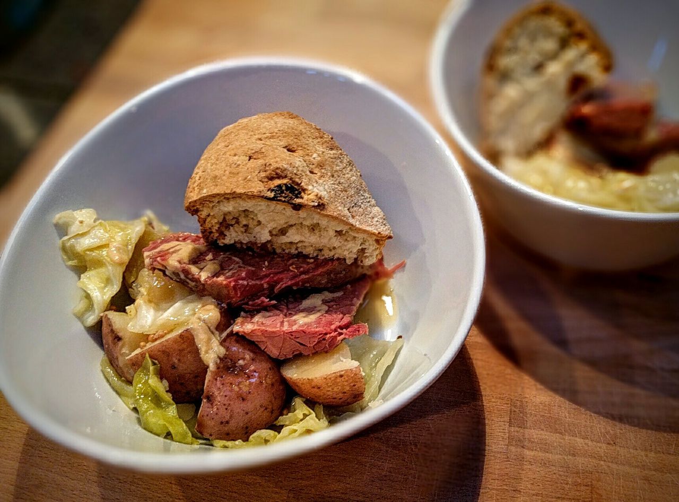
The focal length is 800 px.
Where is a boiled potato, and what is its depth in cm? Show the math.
Position in the image: (241, 392)
Edge pixels: (222, 438), (257, 347)
Apparent size = √((257 - 222)² + (438 - 347)²) = 97 px
True size ≈ 4.0 cm
Distance from the camera = focal length × true size / apparent size = 800 × 4.0 / 97 = 33.0 cm
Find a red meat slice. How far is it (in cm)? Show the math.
Position in the image: (244, 270)
Edge pixels: (144, 260), (382, 268)
Apparent size = √((382 - 144)² + (268 - 260)²) = 238 px
True size ≈ 10.2 cm
Distance from the camera = focal length × true size / apparent size = 800 × 10.2 / 238 = 34.3 cm
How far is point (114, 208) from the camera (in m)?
0.372
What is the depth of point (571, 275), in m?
0.457
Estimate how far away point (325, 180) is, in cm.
33.1
